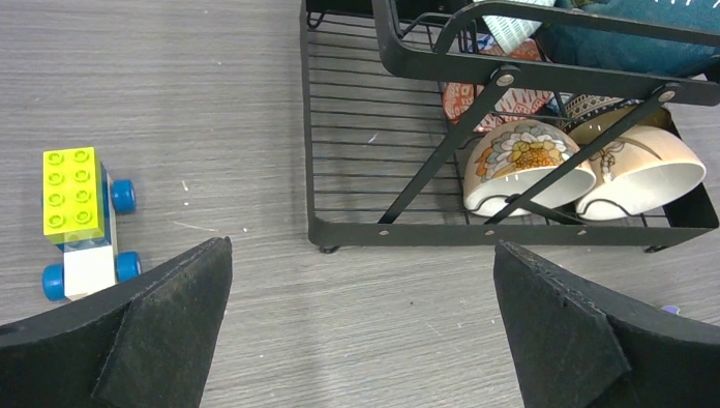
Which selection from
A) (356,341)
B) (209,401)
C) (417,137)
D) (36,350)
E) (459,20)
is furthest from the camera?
(417,137)

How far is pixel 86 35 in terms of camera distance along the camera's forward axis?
0.439 meters

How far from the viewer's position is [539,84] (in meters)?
0.215

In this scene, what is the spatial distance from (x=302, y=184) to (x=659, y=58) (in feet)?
0.968

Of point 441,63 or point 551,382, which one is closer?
point 551,382

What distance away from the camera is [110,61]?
1.421 ft

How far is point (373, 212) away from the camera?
16.95 inches

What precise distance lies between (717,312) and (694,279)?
0.039m

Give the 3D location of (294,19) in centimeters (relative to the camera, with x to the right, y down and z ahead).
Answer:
(-7.5, -21.2, 51.1)

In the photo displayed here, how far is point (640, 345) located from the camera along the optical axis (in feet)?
0.226

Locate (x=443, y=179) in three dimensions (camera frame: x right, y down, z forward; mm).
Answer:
(87, -25, 463)

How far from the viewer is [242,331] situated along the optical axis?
0.360 meters

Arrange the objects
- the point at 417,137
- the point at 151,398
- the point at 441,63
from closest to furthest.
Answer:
1. the point at 151,398
2. the point at 441,63
3. the point at 417,137

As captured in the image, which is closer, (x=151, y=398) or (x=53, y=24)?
(x=151, y=398)

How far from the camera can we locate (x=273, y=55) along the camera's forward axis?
48.2 centimetres

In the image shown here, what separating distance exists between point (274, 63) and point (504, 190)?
0.894ft

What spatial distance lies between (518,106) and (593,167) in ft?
0.317

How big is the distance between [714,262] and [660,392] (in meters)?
0.576

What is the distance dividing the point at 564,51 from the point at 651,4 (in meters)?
0.046

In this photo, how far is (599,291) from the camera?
0.096 meters

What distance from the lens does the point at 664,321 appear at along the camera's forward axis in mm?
79

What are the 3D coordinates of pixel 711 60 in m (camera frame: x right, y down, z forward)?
(0.184, -0.075, 0.227)
